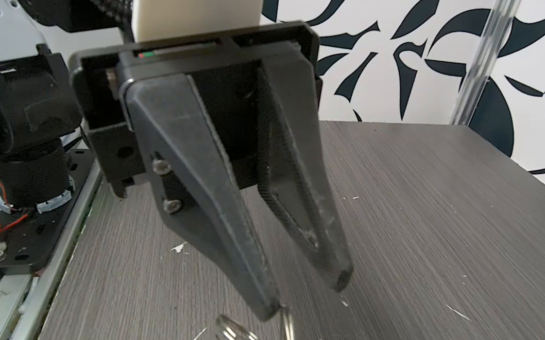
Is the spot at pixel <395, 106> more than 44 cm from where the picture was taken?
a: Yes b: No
a
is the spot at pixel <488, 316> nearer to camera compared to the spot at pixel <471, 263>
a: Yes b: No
a
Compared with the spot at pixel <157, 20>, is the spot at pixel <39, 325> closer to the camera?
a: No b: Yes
a
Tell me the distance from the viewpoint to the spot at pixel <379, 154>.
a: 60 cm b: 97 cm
a
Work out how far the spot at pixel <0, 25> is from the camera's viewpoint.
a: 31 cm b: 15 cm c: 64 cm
a
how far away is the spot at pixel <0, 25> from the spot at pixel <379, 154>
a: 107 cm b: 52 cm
b
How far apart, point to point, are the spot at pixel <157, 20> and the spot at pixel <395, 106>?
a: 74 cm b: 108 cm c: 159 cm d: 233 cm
a
